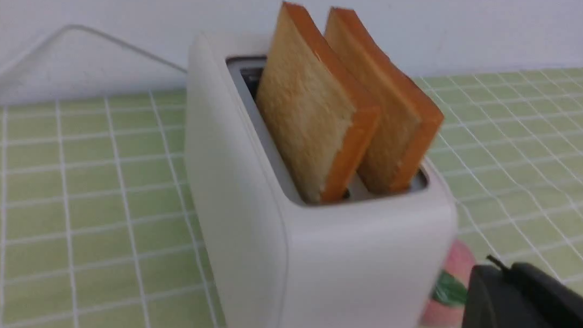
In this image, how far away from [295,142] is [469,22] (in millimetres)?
529

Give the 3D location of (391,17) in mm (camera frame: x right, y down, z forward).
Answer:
(135, -199, 660)

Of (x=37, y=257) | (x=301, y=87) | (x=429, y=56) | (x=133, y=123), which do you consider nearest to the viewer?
(x=301, y=87)

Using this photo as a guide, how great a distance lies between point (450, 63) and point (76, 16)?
534 mm

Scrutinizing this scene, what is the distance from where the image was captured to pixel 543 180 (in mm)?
615

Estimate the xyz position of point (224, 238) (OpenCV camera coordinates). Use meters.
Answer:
(-0.049, 0.055, 0.355)

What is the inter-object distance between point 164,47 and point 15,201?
23.3 cm

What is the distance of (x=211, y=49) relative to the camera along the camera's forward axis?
375mm

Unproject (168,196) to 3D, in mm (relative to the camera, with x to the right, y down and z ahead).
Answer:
(-118, 32, 474)

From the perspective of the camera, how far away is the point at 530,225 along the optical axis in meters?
0.544

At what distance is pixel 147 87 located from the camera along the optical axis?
1.961 feet

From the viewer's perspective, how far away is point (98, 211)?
44.8 centimetres

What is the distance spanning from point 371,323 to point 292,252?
3.98 inches

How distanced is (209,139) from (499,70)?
633 mm

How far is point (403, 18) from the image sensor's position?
66.9 cm

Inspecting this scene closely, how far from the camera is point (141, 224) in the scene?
1.460 ft

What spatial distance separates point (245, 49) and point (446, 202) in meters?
0.192

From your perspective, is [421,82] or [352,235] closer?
[352,235]

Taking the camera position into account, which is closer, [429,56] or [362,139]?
[362,139]

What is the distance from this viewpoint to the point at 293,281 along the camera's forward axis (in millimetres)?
264

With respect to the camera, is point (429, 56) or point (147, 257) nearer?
point (147, 257)

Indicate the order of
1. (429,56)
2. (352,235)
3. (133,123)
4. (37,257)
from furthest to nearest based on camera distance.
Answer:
(429,56)
(133,123)
(37,257)
(352,235)

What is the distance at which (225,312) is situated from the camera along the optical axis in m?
0.362
